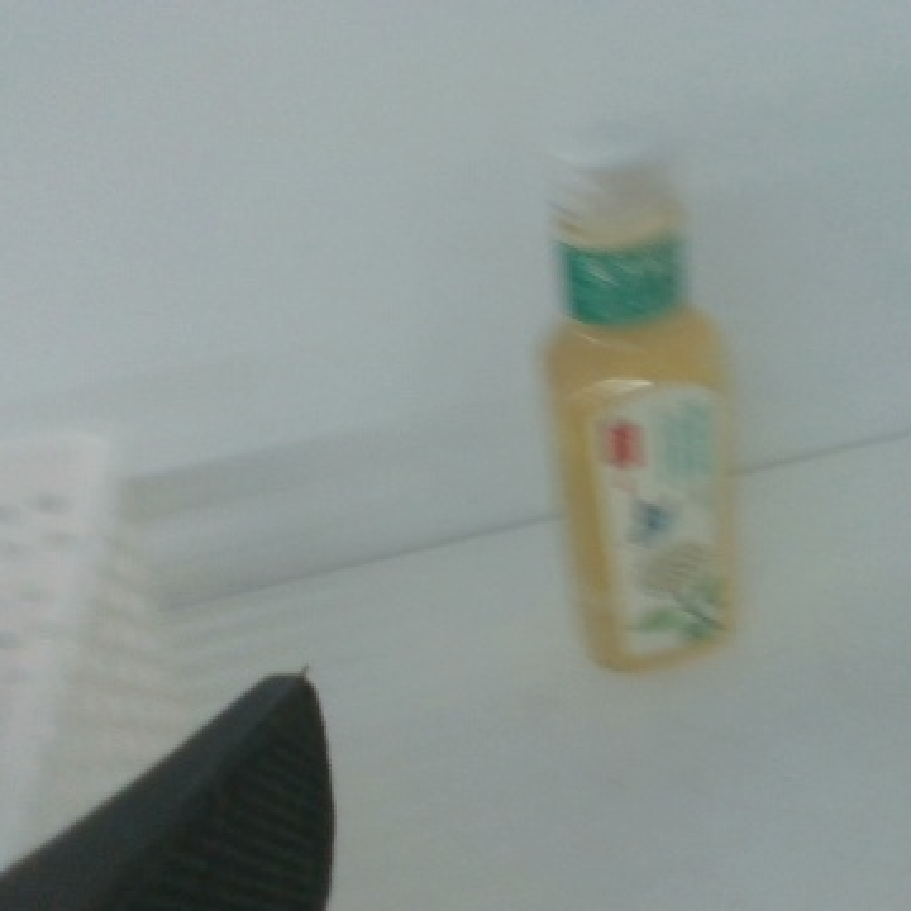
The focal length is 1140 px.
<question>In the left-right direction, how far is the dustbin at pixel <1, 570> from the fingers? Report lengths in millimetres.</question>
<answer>left: 208 millimetres</answer>
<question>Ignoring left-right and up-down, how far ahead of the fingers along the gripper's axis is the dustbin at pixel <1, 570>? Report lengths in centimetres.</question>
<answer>24.0 centimetres</answer>
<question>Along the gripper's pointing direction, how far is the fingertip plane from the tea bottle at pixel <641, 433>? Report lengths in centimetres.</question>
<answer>26.1 centimetres</answer>
